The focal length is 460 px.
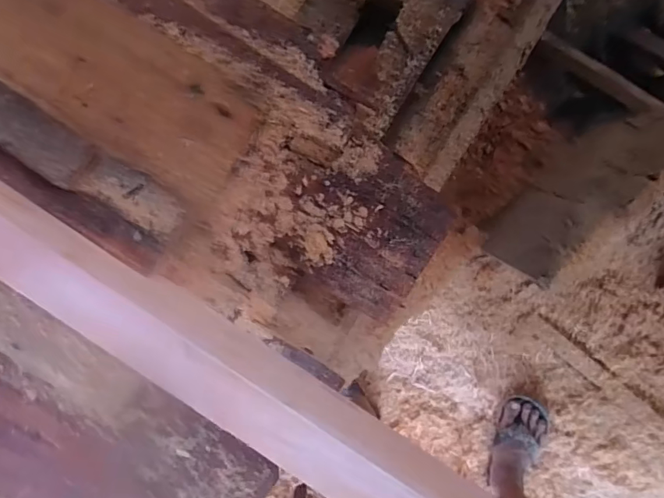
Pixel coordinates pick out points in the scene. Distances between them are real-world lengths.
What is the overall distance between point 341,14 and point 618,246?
33.24 inches

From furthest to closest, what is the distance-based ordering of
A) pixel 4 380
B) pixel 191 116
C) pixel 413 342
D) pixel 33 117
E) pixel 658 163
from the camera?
pixel 413 342
pixel 658 163
pixel 4 380
pixel 191 116
pixel 33 117

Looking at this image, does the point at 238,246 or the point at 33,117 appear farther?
the point at 238,246

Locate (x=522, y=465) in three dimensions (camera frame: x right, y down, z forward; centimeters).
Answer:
(41.2, 46.7, 101.4)

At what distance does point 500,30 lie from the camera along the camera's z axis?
525mm

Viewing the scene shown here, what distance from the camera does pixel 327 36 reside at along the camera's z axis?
0.474 m

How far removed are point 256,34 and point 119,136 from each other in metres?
0.168

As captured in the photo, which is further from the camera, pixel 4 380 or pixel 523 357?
pixel 523 357

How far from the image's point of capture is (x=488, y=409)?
42.48 inches

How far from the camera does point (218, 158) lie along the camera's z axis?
0.443 meters

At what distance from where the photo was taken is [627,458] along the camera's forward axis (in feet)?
3.466

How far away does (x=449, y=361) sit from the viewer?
1.048 m

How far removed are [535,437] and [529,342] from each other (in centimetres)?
20.9

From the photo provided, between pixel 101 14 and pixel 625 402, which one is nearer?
pixel 101 14

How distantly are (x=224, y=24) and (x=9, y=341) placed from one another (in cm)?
36.8

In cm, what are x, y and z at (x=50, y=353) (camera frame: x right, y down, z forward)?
(-26.2, 9.7, 42.8)

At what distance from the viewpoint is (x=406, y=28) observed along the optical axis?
48.4 centimetres

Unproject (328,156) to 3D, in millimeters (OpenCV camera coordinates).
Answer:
(-3, -93, 461)

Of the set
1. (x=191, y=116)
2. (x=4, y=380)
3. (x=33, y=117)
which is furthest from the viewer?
(x=4, y=380)

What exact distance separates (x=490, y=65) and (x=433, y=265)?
270 millimetres

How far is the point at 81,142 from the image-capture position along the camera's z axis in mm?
387

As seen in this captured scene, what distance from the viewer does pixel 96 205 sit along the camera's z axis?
41.6 cm

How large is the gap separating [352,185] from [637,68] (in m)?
0.525
